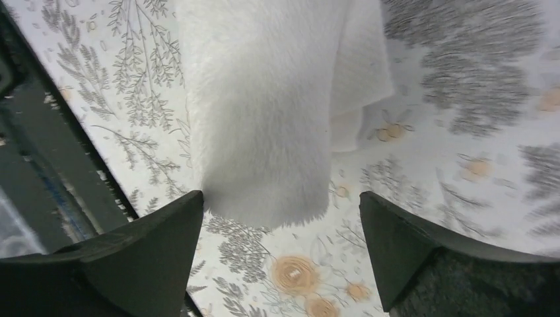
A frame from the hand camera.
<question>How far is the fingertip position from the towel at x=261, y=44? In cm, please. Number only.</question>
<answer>7</answer>
